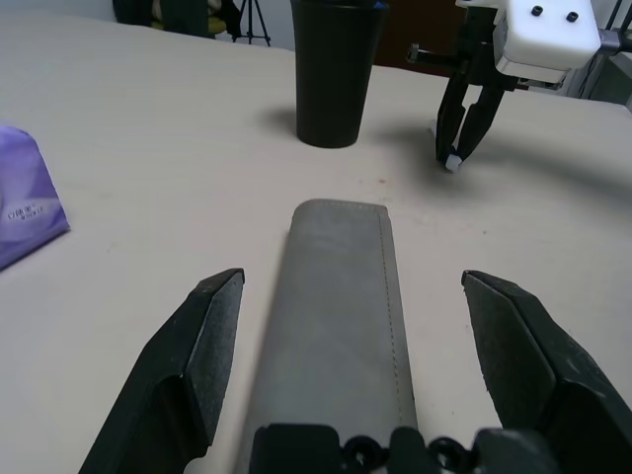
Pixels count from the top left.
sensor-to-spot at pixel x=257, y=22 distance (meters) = 2.20
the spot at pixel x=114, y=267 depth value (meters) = 0.21
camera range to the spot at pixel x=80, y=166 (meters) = 0.30
